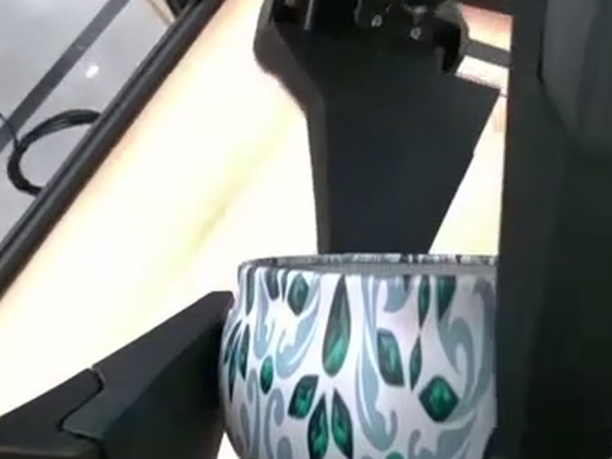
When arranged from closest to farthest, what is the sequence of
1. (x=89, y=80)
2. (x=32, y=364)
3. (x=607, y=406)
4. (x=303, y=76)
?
(x=607, y=406) → (x=303, y=76) → (x=32, y=364) → (x=89, y=80)

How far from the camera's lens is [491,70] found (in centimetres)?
47.6

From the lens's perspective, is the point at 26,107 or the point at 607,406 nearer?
the point at 607,406

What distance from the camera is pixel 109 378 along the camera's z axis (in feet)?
0.243

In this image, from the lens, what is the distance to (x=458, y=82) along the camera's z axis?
13.3 cm

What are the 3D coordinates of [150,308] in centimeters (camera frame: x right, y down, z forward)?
(-11.8, 6.0, 47.0)

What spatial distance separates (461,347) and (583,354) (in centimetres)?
1.3

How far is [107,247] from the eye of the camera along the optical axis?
50.0 cm

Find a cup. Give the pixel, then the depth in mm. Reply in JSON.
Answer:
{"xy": [364, 384], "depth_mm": 69}

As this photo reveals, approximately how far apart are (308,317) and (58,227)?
49.2cm

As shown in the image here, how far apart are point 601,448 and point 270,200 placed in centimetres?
41.9

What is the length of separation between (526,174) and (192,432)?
0.188 ft

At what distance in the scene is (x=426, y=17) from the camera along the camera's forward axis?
5.15 inches

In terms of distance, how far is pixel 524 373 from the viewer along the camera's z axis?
0.062 meters

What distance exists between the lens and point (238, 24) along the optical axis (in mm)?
559

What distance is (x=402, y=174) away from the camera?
12.7cm

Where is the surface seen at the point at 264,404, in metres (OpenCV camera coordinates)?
(-0.005, 0.022, 0.076)

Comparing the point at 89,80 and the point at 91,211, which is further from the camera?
the point at 89,80
